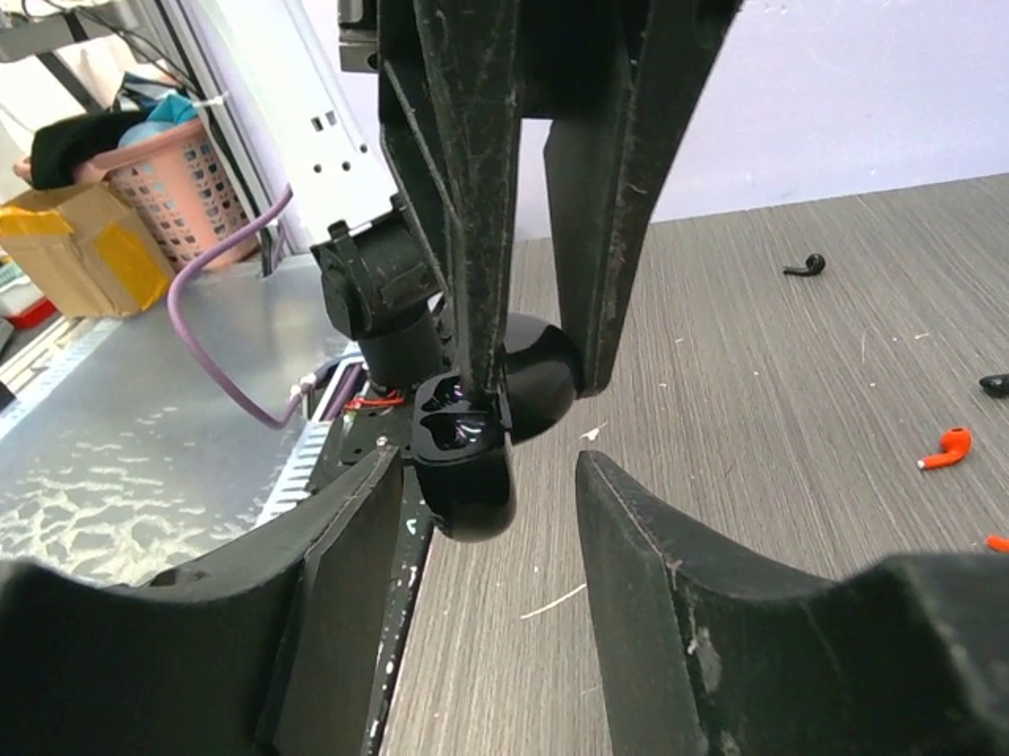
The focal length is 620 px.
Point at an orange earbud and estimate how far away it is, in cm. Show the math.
Pixel: (954, 441)
Opposite edges: (931, 468), (969, 431)
Size in pixels = √((969 - 931)² + (468 - 431)²) = 53 px
Real size ≈ 3.0 cm
Distance from the camera = focal length · real size / size in pixels = 620 · 3.0 / 53 = 35.1 cm
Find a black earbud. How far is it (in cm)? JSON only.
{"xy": [814, 263], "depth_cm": 51.8}
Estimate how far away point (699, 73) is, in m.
0.11
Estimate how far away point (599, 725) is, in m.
0.28
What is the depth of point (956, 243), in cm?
51.2
